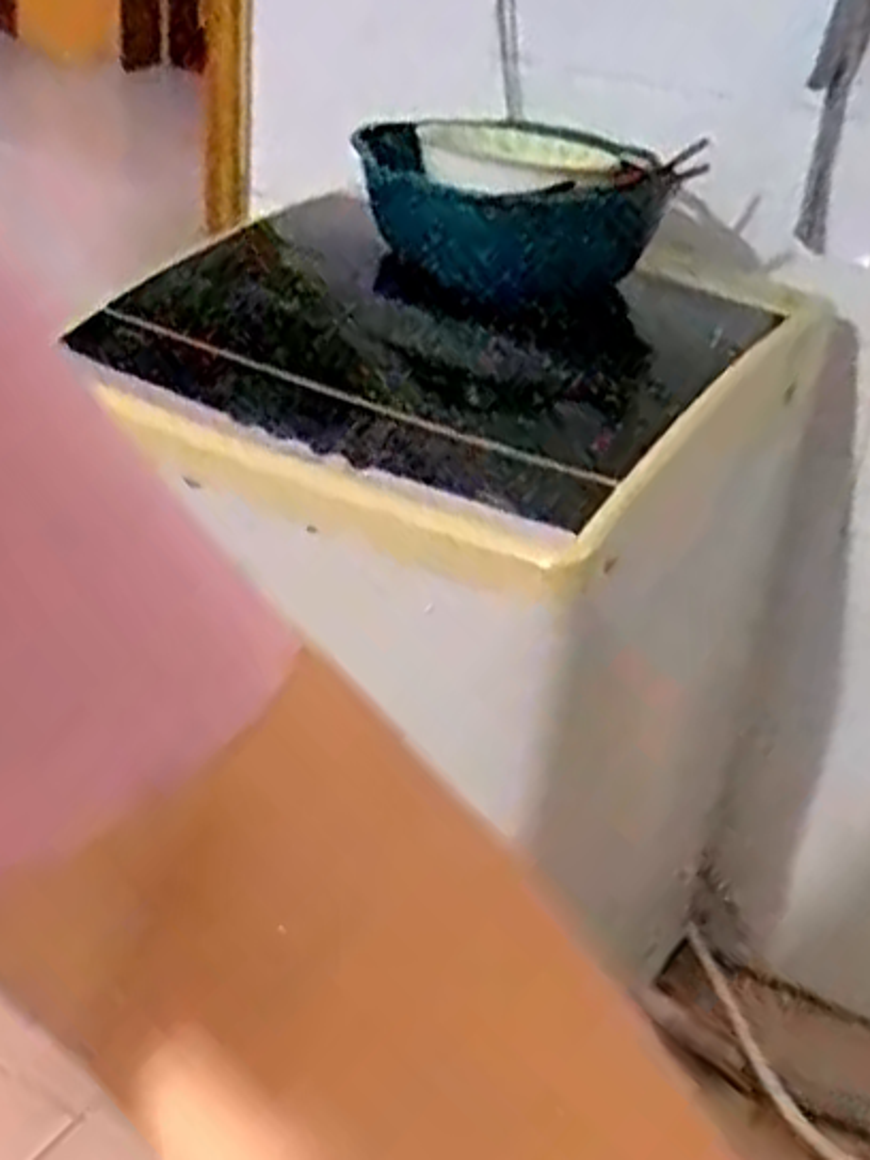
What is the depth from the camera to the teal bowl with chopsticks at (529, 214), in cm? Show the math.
Edges: (360, 164), (707, 164)
Actual size across the line of sight ≈ 29.4 cm
Apparent size = 707 − 360 = 347 px
Focal length ≈ 1400 px
Depth = focal length × actual size / apparent size = 1400 × 29.4 / 347 = 118.6 cm
